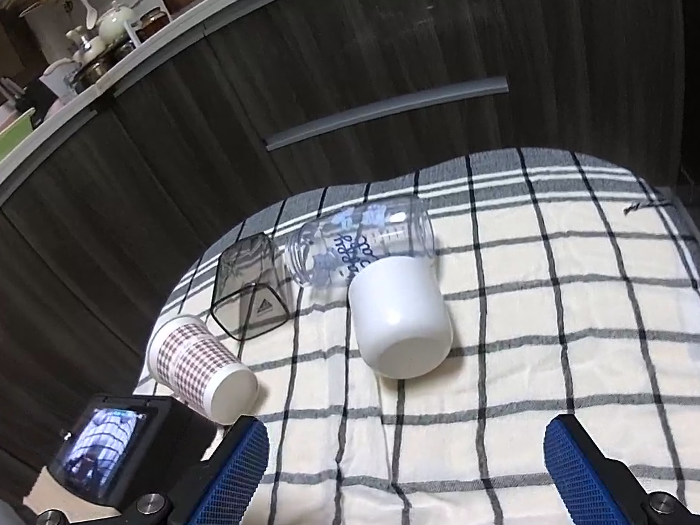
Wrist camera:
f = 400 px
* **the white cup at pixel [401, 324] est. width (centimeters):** 6.4
